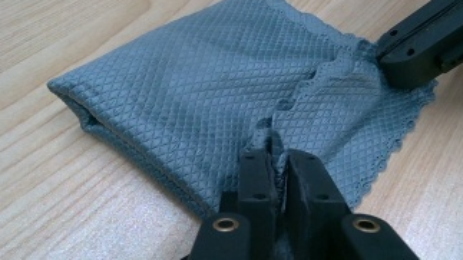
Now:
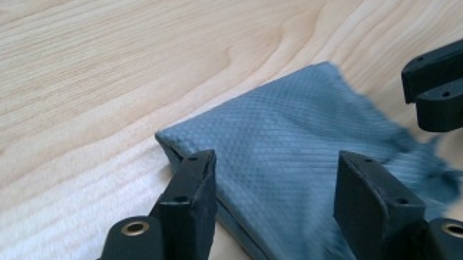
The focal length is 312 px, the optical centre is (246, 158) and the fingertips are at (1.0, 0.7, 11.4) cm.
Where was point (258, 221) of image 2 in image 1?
[177, 161]
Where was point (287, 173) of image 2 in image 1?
[215, 103]
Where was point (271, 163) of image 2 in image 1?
[194, 94]
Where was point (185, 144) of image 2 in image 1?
[80, 88]
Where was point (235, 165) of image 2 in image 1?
[145, 102]
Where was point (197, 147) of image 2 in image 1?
[93, 89]
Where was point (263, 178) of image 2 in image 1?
[183, 113]
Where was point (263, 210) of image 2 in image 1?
[183, 148]
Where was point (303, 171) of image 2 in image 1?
[236, 99]
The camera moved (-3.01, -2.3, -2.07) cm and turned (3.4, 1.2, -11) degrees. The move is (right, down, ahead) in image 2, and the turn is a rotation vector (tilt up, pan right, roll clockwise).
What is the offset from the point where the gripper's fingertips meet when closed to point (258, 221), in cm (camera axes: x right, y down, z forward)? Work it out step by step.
Same point in image 1: (177, 161)
Lens distortion: small
Corrected for the turn = (177, 161) rotated by (-3.4, -1.2, 11) degrees = (169, 166)
Shift in x = 169 - 258 = -89 px
Pixels from centre = 169 - 246 = -77 px
Depth = (focal length * move right - pixels from centre * move ahead) / shift = (312 * (-3.01) - (-77) * (-2.07)) / (-89) = (-939.12 - 159.39) / (-89) = -1098.51 / (-89) = 12.3 cm
Right of the camera = (x - centre x) * depth / focal length = (258 - 246) * 12.3 / 312 = 0.5 cm
Down from the camera = (y - centre y) * depth / focal length = (221 - 158) * 12.3 / 312 = 2.5 cm
From the fingertips = (right, down, depth) - fingertips = (0.5, 2.5, 12.3) - (1.0, 0.7, 11.4) = (-0.5, 1.8, 0.9) cm
Between the fingers? no
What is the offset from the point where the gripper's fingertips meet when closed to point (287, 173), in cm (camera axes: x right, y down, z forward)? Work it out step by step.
Same point in image 1: (215, 103)
Lens distortion: small
Corrected for the turn = (215, 103) rotated by (-3.4, -1.2, 11) degrees = (218, 116)
Shift in x = 218 - 287 = -69 px
Pixels from centre = 218 - 246 = -28 px
Depth = (focal length * move right - pixels from centre * move ahead) / shift = (312 * (-3.01) - (-28) * (-2.07)) / (-69) = (-939.12 - 57.96) / (-69) = -997.08 / (-69) = 14.5 cm
Right of the camera = (x - centre x) * depth / focal length = (287 - 246) * 14.5 / 312 = 1.9 cm
Down from the camera = (y - centre y) * depth / focal length = (173 - 158) * 14.5 / 312 = 0.7 cm
From the fingertips = (right, down, depth) - fingertips = (1.9, 0.7, 14.5) - (1.0, 0.7, 11.4) = (0.9, 0.0, 3.1) cm
Between the fingers? no
